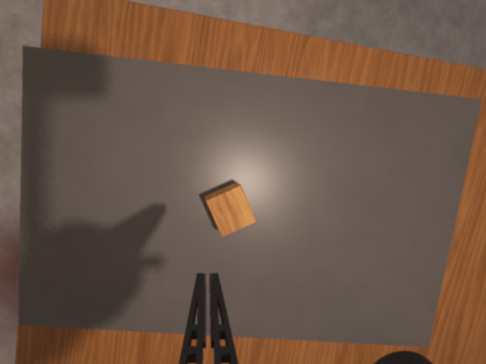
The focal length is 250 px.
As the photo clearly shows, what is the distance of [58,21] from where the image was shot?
0.192 meters

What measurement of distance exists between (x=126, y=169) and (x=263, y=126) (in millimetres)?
141

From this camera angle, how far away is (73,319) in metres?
0.229

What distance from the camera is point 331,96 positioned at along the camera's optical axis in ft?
0.845

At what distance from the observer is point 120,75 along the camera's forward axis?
21.0 cm

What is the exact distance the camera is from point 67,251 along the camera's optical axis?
0.219 m

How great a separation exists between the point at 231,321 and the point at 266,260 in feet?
0.252

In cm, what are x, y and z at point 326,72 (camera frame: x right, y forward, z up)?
(7.7, 25.3, 10.6)

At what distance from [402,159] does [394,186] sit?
0.029 metres

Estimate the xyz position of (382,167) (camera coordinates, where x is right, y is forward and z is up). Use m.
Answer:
(0.137, 0.280, 0.014)

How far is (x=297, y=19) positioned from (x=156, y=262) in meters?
1.106

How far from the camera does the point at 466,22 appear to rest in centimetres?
117.4

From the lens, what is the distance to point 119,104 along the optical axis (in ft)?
0.699

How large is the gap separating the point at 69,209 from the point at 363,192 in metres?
0.298

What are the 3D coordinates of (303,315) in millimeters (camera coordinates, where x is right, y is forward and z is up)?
(61, 284, -144)

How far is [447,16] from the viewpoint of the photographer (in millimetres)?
1152

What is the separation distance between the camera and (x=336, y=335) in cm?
29.6

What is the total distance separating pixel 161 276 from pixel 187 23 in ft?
0.812
